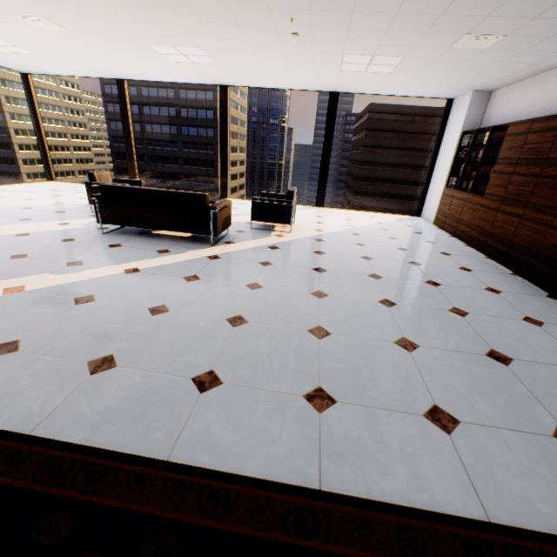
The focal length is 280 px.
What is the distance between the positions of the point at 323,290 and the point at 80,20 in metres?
5.37

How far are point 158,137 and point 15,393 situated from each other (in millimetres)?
74999

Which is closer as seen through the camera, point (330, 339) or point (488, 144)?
point (330, 339)

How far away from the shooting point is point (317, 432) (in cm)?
157

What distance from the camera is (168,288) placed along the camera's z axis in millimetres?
3010

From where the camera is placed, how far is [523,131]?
446 centimetres

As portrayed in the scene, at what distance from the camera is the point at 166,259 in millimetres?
3756

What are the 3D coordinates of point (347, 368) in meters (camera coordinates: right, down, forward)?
(0.51, 0.67, 2.07)

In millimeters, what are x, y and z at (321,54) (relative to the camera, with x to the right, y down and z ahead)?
(733, -3813, 4738)

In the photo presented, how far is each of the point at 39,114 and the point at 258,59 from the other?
7.80 meters

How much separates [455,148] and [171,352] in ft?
25.4

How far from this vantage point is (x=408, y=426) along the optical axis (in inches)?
65.2

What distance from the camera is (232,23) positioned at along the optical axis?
3863 mm

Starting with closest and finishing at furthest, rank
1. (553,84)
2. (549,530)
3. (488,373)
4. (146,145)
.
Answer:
(549,530)
(488,373)
(553,84)
(146,145)

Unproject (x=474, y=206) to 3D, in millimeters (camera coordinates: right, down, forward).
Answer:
(3914, -1432, 5555)

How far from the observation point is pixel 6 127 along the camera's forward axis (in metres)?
67.6

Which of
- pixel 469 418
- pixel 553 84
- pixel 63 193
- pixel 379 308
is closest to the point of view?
pixel 469 418

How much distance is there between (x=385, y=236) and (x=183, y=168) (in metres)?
69.6

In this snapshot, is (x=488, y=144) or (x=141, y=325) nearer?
(x=141, y=325)

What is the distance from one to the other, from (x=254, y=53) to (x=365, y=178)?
199 ft

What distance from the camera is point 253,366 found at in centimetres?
201

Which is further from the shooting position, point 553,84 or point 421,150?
point 421,150

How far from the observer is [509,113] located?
5.47m
